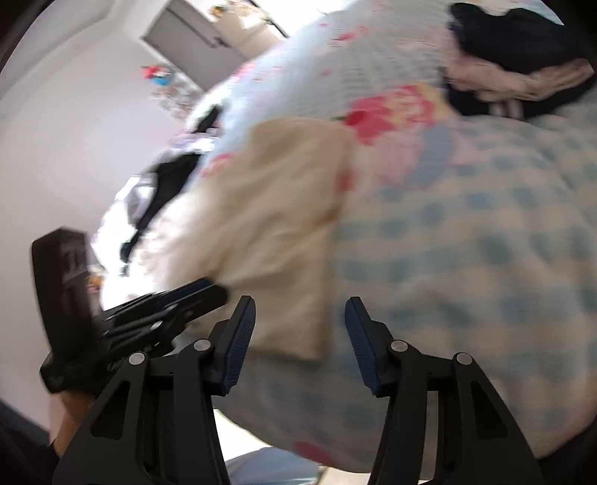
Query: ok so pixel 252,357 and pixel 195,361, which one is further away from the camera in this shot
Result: pixel 252,357
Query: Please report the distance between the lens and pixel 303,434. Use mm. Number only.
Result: 103
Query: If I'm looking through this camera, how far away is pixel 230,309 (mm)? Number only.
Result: 170
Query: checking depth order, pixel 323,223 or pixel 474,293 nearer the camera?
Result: pixel 474,293
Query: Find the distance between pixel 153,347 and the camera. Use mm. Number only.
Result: 105
